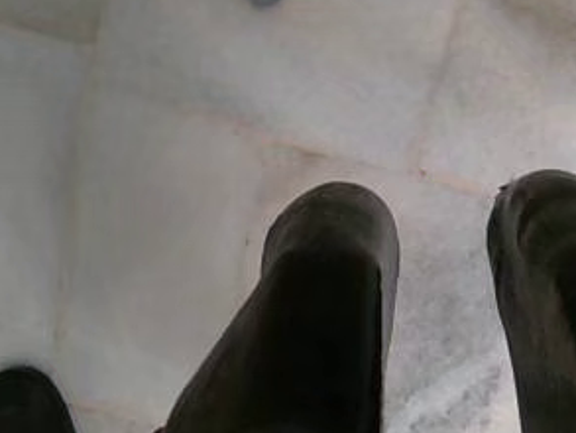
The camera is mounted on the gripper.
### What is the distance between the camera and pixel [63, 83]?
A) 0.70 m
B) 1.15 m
A

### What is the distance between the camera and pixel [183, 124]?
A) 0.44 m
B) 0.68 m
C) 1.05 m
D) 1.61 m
B

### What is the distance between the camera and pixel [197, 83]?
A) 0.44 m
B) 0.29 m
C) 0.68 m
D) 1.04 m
C

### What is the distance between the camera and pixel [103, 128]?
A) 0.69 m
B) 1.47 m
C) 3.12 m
A

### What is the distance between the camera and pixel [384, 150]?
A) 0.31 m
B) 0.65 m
B

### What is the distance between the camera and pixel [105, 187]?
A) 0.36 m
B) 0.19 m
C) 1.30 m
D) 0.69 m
D

